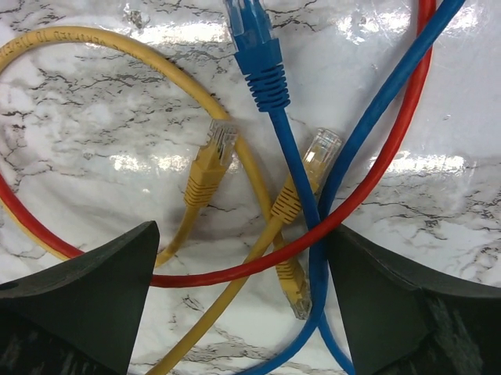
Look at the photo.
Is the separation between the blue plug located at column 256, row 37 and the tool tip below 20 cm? yes
